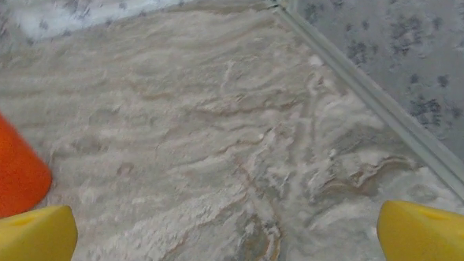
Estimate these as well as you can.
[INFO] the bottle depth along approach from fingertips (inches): 4.4
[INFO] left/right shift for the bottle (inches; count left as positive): +6.2
